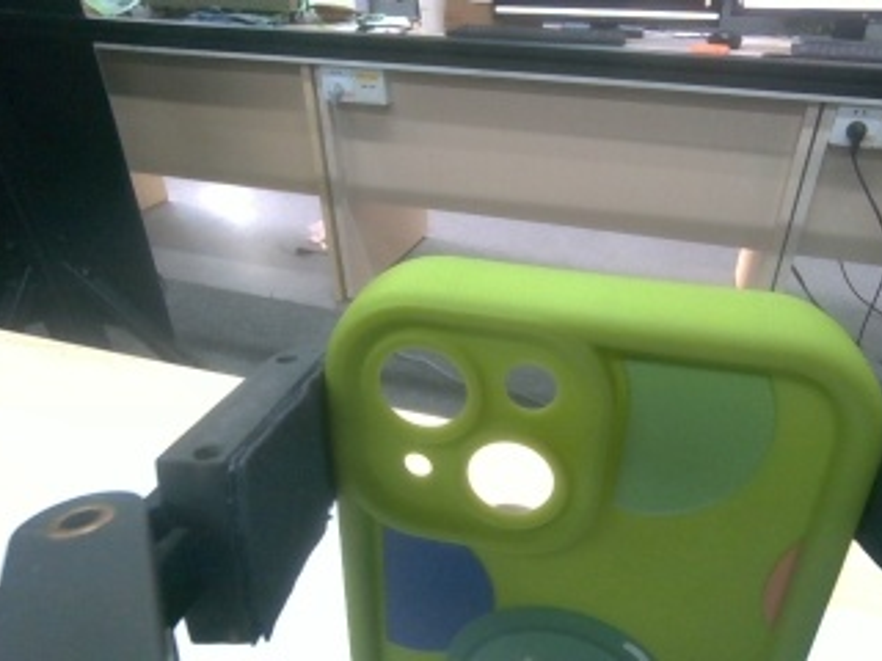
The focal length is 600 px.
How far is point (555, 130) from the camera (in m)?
1.431
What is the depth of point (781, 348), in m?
0.076
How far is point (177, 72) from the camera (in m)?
1.568
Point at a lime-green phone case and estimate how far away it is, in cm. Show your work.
Location: (684, 461)
Edges: (337, 459), (877, 459)
Size in pixels = 877 - 337 = 540 px
Real size ≈ 7.7 cm
Distance from the camera = focal length * real size / size in pixels = 600 * 7.7 / 540 = 8.6 cm
